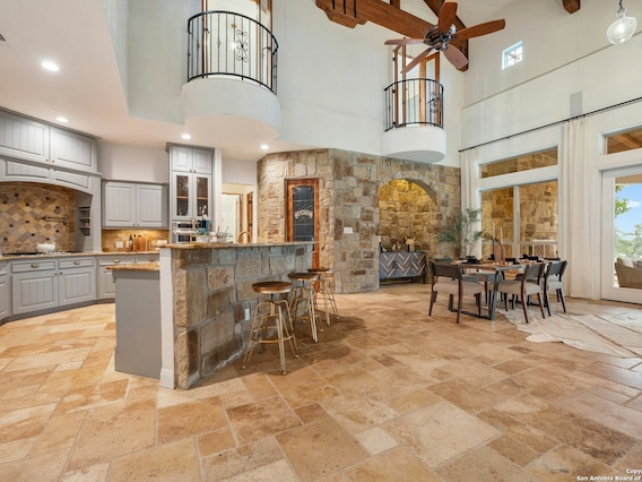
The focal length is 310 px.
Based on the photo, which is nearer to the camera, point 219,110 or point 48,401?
point 48,401

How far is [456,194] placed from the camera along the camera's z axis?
25.7 feet

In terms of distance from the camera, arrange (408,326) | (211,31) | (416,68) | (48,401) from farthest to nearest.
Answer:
(416,68) → (211,31) → (408,326) → (48,401)

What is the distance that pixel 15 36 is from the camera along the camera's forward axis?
2.76 m

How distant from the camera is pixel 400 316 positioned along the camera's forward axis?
172 inches

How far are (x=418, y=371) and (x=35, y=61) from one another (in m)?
4.83

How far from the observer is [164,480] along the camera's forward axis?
4.58ft

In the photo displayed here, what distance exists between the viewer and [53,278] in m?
4.42

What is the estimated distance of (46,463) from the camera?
149 centimetres

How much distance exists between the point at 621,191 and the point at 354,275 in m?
4.73

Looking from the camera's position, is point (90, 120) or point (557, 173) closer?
point (90, 120)

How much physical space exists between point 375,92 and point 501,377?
5.91m

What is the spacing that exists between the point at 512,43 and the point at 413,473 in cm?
842

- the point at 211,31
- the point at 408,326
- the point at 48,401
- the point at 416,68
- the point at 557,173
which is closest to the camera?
the point at 48,401

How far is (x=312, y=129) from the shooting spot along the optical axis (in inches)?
232

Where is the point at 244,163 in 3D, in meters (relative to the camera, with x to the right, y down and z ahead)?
(-1.70, -1.71, 6.77)

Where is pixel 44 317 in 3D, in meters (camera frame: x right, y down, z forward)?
(-3.89, 1.07, 4.22)

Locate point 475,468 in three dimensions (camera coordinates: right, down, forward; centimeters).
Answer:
(74, 109, 150)

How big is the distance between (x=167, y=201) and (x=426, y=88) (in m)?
5.97

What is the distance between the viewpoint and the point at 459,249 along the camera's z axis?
7.71 meters

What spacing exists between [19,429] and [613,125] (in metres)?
8.07

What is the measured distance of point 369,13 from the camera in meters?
5.83

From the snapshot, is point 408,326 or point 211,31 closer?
point 408,326
